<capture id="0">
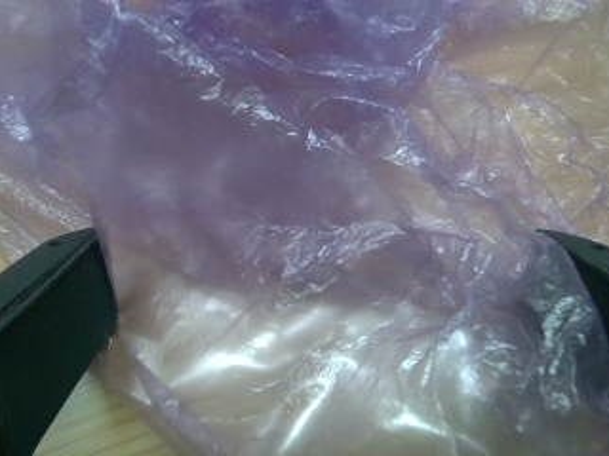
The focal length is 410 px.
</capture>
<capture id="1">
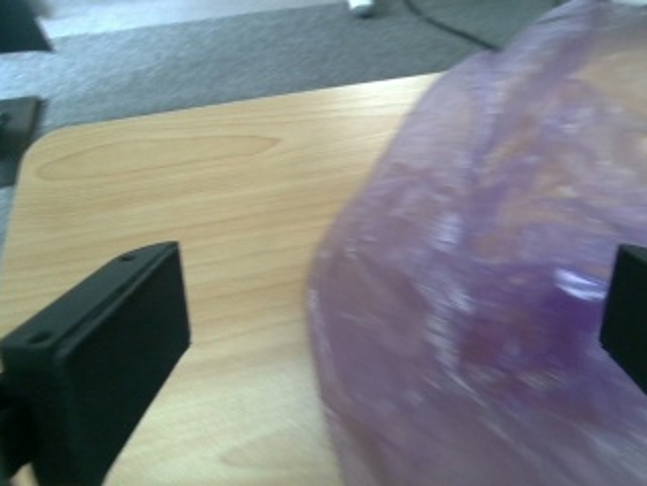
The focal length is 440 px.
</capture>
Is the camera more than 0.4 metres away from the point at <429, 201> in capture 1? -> no
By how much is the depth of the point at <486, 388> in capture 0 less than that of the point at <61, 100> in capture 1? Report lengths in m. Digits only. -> 1.151
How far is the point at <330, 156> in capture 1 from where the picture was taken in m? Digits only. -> 0.258
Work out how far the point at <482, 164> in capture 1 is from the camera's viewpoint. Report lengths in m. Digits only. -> 0.236
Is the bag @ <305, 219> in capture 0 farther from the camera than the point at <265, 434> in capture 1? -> no
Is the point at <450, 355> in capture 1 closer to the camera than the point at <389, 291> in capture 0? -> no
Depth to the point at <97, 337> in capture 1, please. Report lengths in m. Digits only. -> 0.064
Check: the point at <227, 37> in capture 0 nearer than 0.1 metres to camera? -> no
